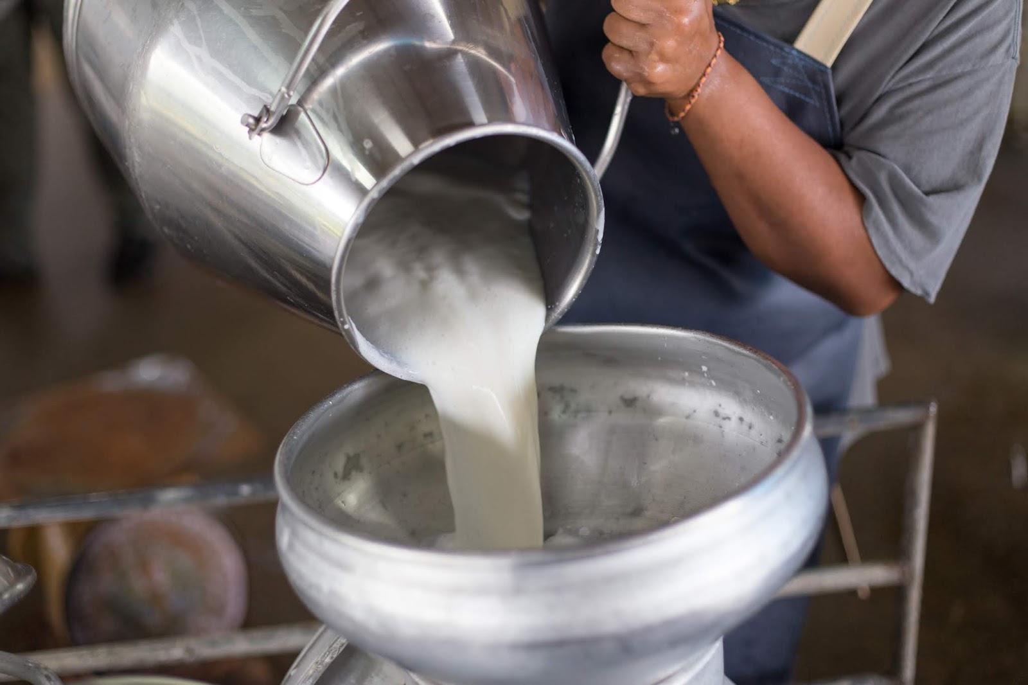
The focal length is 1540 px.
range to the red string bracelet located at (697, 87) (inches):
38.8
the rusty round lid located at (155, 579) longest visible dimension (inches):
7.6
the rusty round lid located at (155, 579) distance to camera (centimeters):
163.9
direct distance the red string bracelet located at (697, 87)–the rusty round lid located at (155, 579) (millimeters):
921
